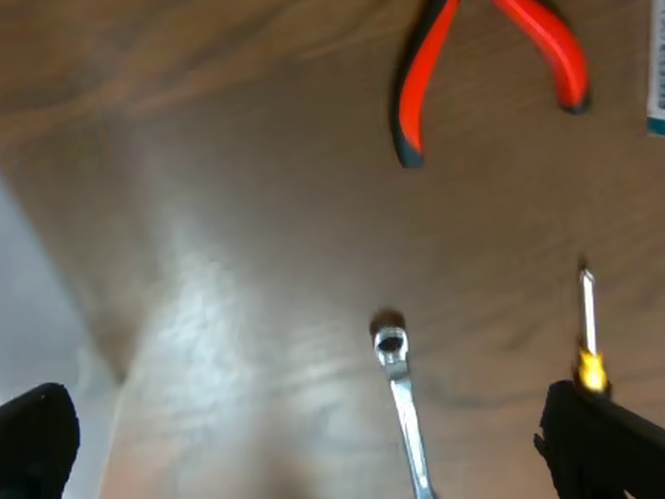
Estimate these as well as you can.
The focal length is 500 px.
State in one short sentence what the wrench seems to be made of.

The wrench seems to be made of shiny metal.

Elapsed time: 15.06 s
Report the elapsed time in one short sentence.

The elapsed time is 15.06 s.

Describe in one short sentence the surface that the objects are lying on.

The objects are lying on a brown, wood-look surface with a slight shine.

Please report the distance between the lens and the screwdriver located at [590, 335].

28.3 centimetres.

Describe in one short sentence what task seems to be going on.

A gripper seems to be positioned over some hand tools, perhaps to pick one up.

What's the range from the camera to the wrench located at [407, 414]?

29.0 centimetres.

